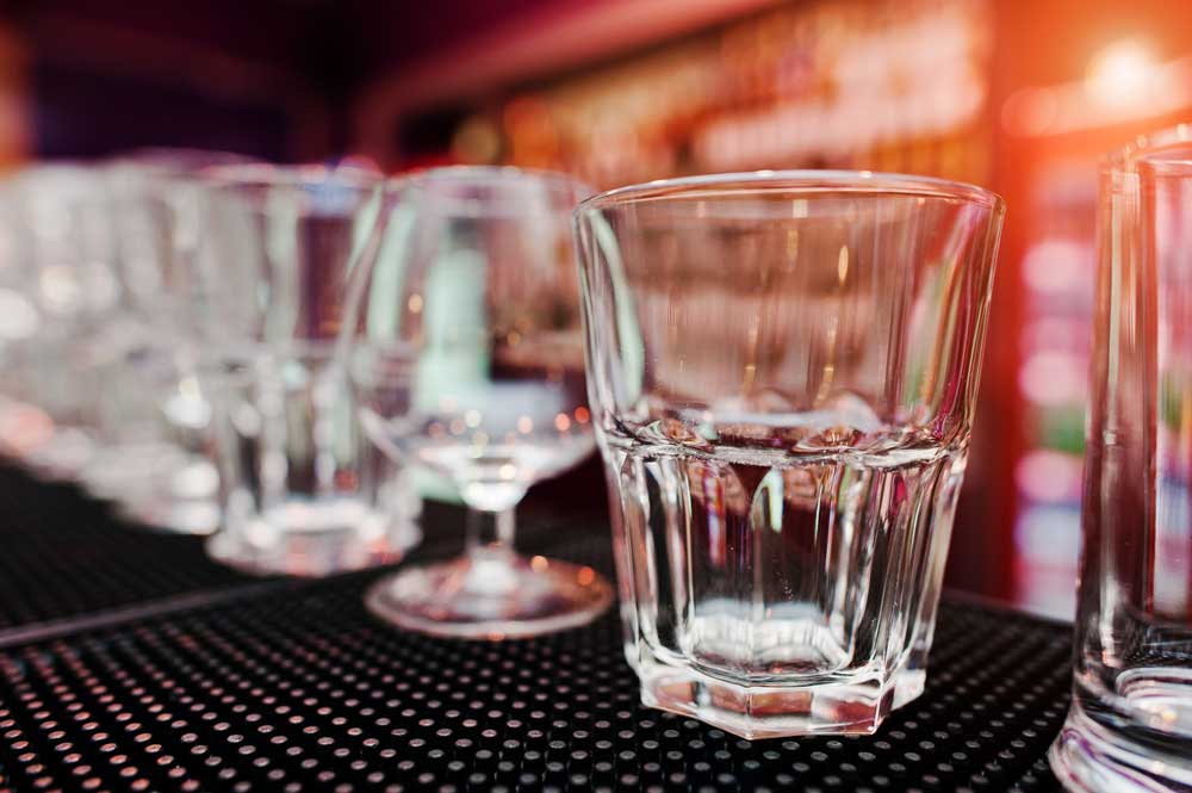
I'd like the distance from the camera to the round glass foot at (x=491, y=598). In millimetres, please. 370
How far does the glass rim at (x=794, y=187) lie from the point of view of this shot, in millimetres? 268
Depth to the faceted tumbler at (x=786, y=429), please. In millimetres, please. 288
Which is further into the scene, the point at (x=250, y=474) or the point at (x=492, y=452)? point at (x=250, y=474)
